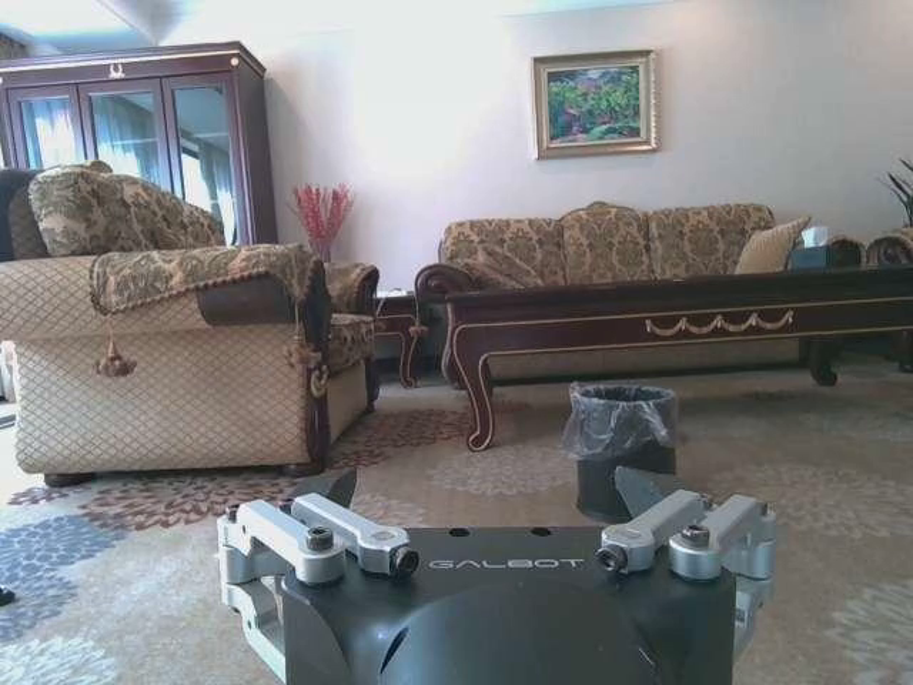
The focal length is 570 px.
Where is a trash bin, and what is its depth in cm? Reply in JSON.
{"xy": [619, 424], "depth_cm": 119.9}
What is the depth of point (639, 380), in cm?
281.4
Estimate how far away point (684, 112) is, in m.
3.696
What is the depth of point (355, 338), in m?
1.960
